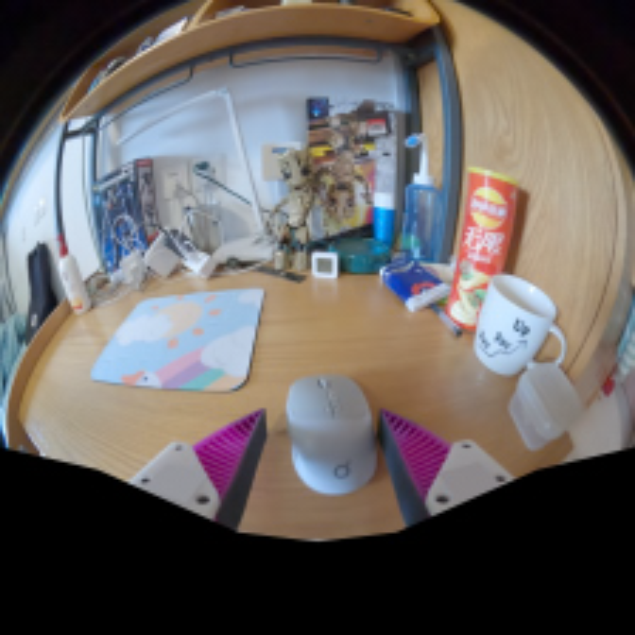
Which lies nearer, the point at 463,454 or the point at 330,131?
the point at 463,454

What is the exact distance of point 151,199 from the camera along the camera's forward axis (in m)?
0.478

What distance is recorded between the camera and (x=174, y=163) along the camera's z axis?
45.1cm

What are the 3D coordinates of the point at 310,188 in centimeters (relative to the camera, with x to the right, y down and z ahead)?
(-1.5, -25.0, 43.9)

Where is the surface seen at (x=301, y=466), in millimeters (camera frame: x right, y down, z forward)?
(-11, 105, 151)

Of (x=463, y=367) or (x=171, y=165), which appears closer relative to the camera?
(x=463, y=367)

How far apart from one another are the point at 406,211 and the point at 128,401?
526 millimetres

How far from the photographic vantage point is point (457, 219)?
0.375m

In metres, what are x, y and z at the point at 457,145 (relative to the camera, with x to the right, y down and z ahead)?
(0.239, -0.292, 0.292)

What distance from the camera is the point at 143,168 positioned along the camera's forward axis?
0.405 meters

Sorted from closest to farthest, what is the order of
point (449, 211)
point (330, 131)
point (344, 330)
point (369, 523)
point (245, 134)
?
1. point (369, 523)
2. point (344, 330)
3. point (449, 211)
4. point (330, 131)
5. point (245, 134)

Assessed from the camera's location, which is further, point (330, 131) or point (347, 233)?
point (347, 233)

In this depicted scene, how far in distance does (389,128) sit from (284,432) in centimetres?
56.2

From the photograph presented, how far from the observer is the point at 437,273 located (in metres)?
0.395

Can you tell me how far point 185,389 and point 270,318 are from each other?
0.147 meters

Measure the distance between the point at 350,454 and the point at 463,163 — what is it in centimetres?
45.8

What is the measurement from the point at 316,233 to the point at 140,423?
0.464m

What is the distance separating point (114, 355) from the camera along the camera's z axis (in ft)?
0.866

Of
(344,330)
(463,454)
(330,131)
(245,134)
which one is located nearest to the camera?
(463,454)

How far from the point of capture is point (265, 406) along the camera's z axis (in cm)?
21.5

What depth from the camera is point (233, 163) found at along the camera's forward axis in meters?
0.478

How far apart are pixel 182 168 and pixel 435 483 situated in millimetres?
694

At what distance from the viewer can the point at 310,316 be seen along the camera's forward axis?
0.332 m
